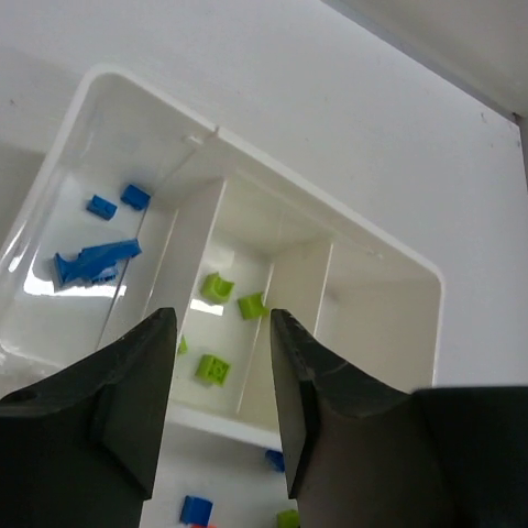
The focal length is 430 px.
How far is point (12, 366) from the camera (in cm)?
15.6
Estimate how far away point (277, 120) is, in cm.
37.3
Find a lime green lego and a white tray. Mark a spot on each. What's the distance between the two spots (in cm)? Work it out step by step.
Lime green lego: at (212, 371), depth ≈ 28.2 cm
White tray: at (232, 213), depth ≈ 28.6 cm
Difference in the image plane ≈ 10.4 cm
Depth difference = 28.6 − 28.2 = 0.4 cm
Total distance = √(difference in the image plane² + depth difference²) = √(10.4² + 0.4²) = 10.4 cm
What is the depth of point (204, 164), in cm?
24.2
